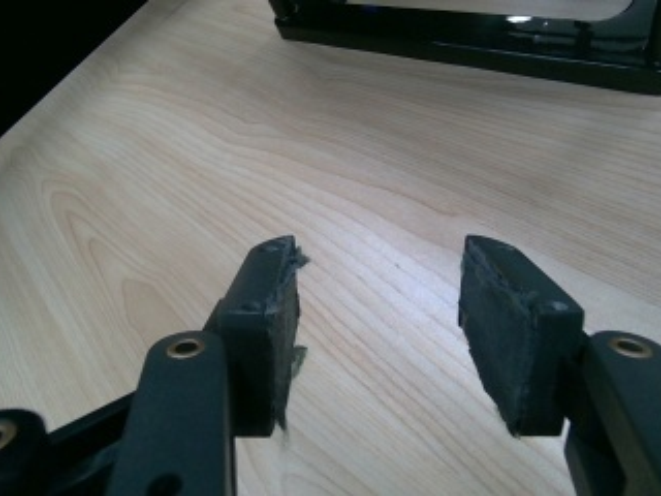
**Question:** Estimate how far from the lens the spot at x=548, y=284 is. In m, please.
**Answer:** About 0.077 m

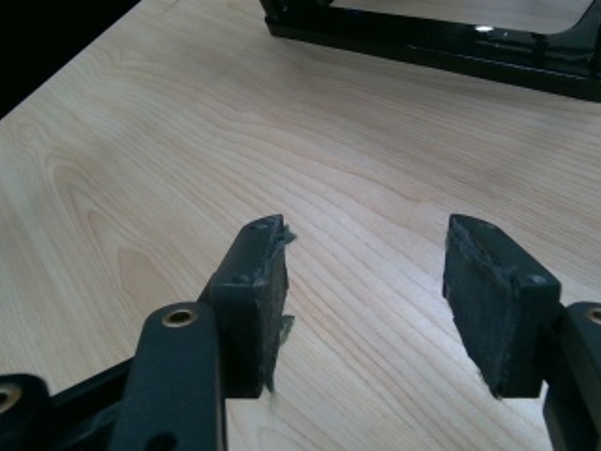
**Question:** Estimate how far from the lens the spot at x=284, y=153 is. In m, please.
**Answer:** About 0.261 m

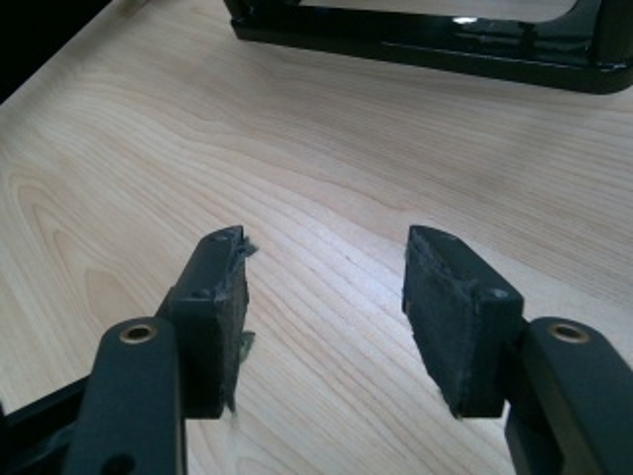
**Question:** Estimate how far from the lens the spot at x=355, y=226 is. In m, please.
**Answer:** About 0.207 m

